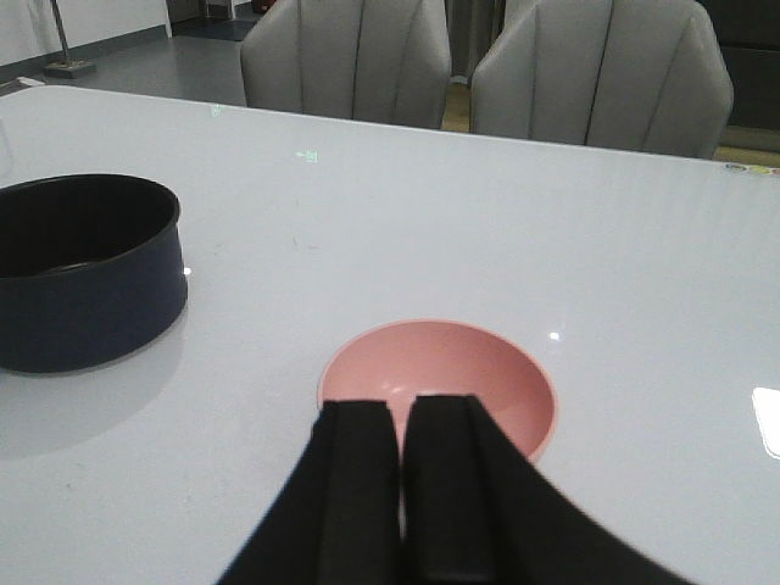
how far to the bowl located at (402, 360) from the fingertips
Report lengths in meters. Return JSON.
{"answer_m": 0.281}
